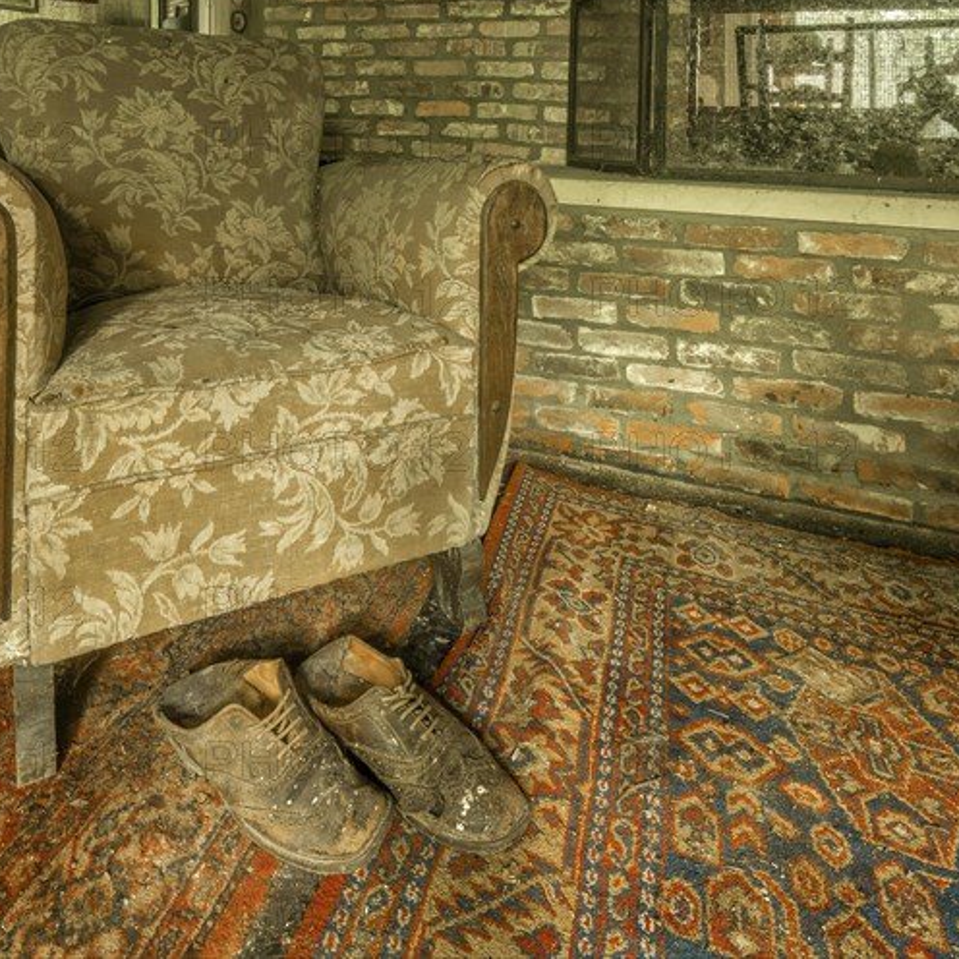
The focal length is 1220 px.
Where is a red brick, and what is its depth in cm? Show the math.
Position in the image: (859, 501)
Opposite edges: (799, 488), (913, 513)
Size in the image = sqrt((913 - 799)**2 + (513 - 488)**2) = 117 px
Actual size ~ 18.6 cm
Distance from the camera = focal length * actual size / size in the image = 1220 * 18.6 / 117 = 193.9 cm
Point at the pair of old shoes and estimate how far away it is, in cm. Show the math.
Position in the image: (312, 768)
Opposite edges: (157, 710), (528, 811)
Size in the image = sqrt((528 - 157)**2 + (811 - 710)**2) = 385 px
Actual size ~ 38.8 cm
Distance from the camera = focal length * actual size / size in the image = 1220 * 38.8 / 385 = 123.0 cm
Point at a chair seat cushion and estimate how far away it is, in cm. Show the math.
Position in the image: (232, 381)
Opposite edges: (31, 408), (472, 347)
Size in the image = sqrt((472 - 31)**2 + (408 - 347)**2) = 445 px
Actual size ~ 48.5 cm
Distance from the camera = focal length * actual size / size in the image = 1220 * 48.5 / 445 = 133.0 cm
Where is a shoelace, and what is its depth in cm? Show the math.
Position in the image: (285, 724)
Opposite edges: (283, 693), (287, 758)
Size in the image = sqrt((287 - 283)**2 + (758 - 693)**2) = 65 px
Actual size ~ 6.7 cm
Distance from the camera = focal length * actual size / size in the image = 1220 * 6.7 / 65 = 125.8 cm
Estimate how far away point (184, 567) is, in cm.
131.6
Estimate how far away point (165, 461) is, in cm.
126.8
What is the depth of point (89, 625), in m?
1.274
